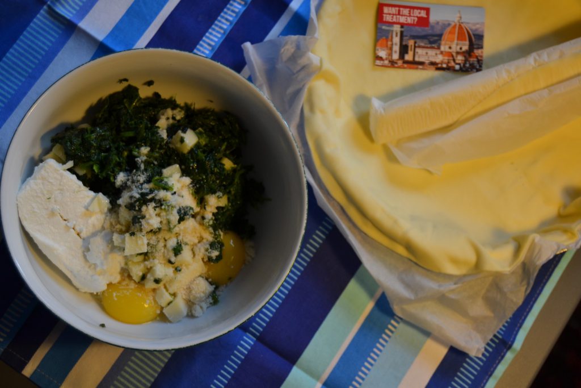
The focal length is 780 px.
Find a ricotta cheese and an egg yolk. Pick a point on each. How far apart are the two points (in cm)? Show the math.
Ricotta cheese: at (67, 226), depth ≈ 55.0 cm
Egg yolk: at (129, 303), depth ≈ 56.7 cm
Offset across the image ≈ 6.9 cm
Depth offset = 56.7 − 55.0 = 1.7 cm
Straight-line distance = √(offset across the image² + depth offset²) = √(6.9² + 1.7²) = 7.1 cm
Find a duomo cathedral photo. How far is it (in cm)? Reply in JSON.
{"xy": [433, 53], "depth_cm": 69.8}
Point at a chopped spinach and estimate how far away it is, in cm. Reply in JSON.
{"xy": [142, 130], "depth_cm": 57.3}
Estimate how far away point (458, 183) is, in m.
0.684
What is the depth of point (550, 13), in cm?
71.1
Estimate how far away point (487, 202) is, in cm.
68.4
